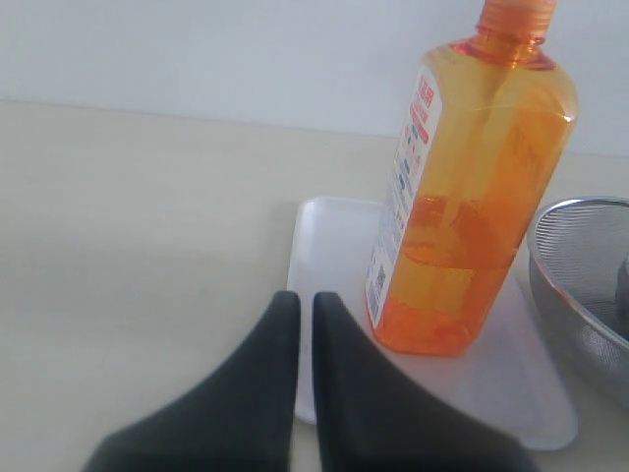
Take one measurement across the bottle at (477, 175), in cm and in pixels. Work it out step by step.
Actual span ≈ 8.1 cm
Opposite edges: (396, 153), (541, 193)
Apparent span = √((541 − 396)² + (193 − 153)²) = 150 px
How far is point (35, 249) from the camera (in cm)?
39.1
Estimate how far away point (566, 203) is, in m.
0.382
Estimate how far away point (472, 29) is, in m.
0.576
